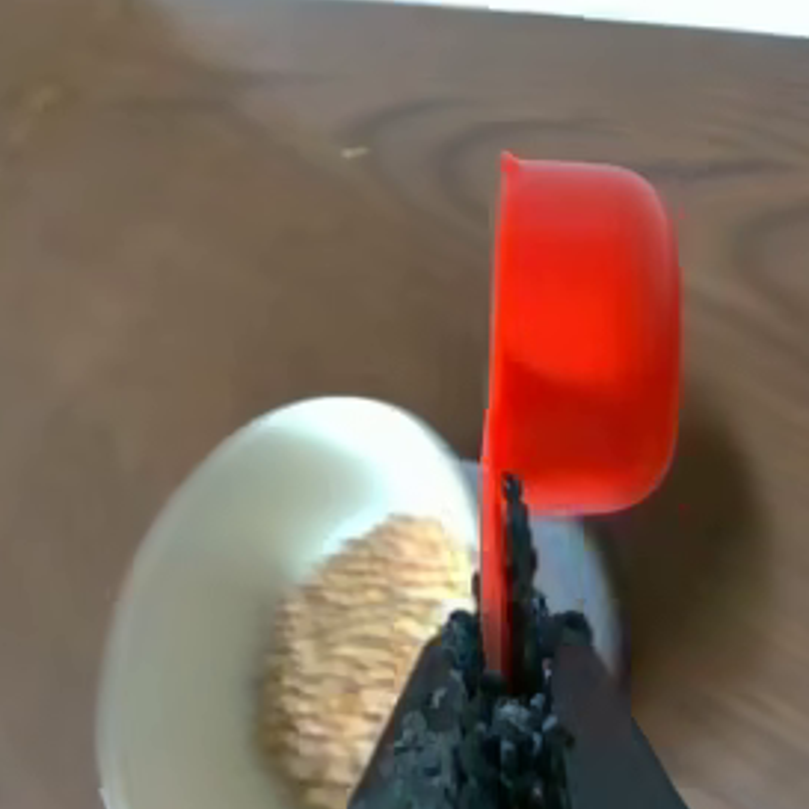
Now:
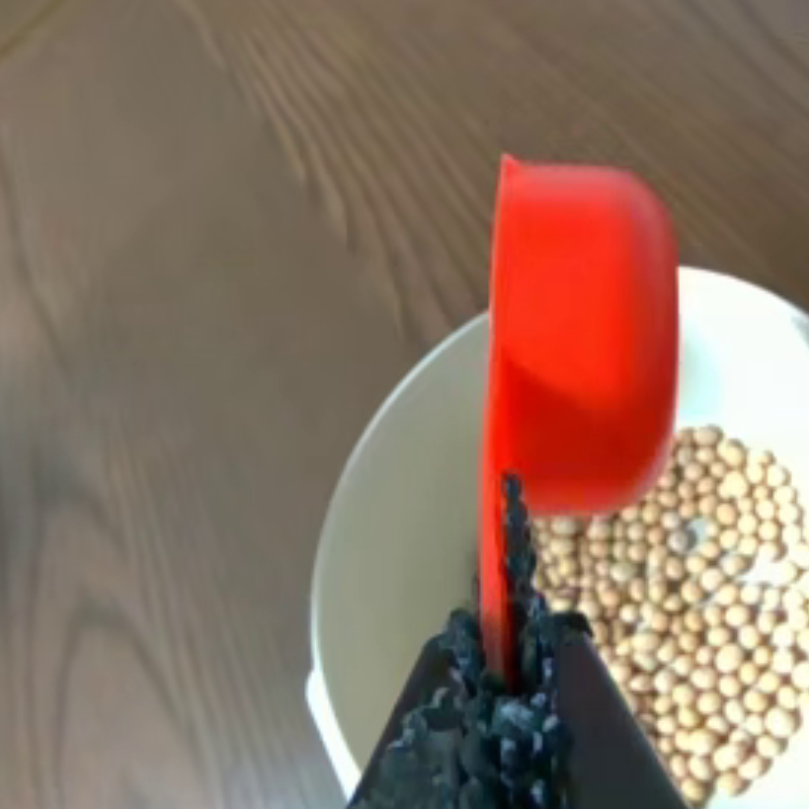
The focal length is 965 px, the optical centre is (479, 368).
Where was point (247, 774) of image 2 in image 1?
out of view
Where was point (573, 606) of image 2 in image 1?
[324, 686]
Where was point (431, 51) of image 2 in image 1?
[179, 294]
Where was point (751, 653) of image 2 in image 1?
hidden
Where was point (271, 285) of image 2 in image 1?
[87, 525]
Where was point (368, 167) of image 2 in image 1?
[147, 401]
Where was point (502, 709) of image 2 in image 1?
on the gripper
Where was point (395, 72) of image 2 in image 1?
[155, 318]
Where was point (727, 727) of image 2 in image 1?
hidden
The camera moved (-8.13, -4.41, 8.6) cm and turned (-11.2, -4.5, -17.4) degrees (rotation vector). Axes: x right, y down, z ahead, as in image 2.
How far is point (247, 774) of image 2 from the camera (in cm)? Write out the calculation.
In image 1: out of view, so can't triangulate
Estimated depth ≈ 38.8 cm
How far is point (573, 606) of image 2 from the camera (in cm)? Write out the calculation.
In image 1: (324, 686)
Lens distortion: small
Without the rotation = (324, 686) rotated by (11.2, 4.5, 17.4) degrees = (349, 441)
Disparity in x = 349 - 573 = -224 px
Pixels from centre = 349 - 479 = -130 px
Depth = (focal length * move right - pixels from centre * move ahead) / disparity = (965 * (-8.13) - (-130) * 8.6) / (-224) = (-7845.45 - (-1118)) / (-224) = -6727.45 / (-224) = 30.0 cm
